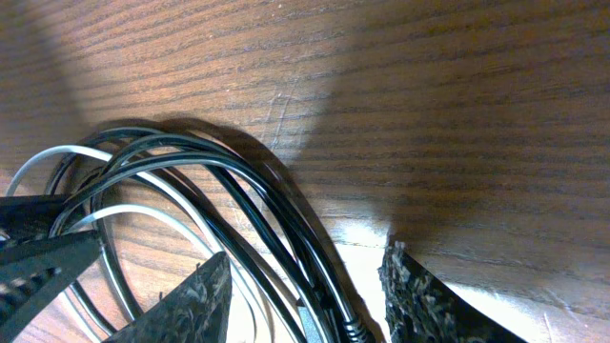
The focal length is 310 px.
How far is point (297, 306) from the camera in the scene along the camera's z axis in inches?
4.49

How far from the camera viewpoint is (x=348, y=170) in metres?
0.092

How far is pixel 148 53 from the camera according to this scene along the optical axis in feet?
0.361

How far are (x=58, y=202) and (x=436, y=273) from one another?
15.5cm

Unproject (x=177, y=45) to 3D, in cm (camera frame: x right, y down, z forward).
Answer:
(-4.2, -4.2, 10.4)

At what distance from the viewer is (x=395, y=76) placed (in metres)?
0.079

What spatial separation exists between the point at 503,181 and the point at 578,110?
21 mm

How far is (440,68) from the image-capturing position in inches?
2.94

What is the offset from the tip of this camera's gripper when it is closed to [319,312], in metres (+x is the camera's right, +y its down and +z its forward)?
(0.006, 0.014, 0.010)

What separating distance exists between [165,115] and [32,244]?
0.231 feet

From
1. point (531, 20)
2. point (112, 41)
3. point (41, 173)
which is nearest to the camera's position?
point (531, 20)

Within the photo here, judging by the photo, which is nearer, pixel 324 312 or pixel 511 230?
pixel 511 230

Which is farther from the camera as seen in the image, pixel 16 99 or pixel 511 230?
pixel 16 99

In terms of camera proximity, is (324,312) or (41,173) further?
(41,173)

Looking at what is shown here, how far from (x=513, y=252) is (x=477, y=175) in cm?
2.3

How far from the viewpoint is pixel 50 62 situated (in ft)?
0.437

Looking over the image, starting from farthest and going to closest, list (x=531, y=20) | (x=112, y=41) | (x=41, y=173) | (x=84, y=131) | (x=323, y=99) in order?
(x=41, y=173) → (x=84, y=131) → (x=112, y=41) → (x=323, y=99) → (x=531, y=20)

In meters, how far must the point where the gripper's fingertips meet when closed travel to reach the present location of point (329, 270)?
0.012

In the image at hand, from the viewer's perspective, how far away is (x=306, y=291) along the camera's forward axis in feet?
0.345

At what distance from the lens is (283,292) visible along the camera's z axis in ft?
0.388

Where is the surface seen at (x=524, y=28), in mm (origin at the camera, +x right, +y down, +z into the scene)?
(48, -31, 66)

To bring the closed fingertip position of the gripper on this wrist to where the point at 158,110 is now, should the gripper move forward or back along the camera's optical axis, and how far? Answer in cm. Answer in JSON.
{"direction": "forward", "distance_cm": 2.1}

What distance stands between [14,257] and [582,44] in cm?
17.4

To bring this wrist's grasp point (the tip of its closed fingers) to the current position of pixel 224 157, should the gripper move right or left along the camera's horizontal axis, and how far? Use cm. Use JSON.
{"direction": "left", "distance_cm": 2.6}

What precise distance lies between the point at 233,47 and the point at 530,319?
4.55 inches

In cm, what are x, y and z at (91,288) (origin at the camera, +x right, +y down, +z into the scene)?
(-12.4, 7.0, 18.0)

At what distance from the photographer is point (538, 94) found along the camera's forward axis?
0.068m
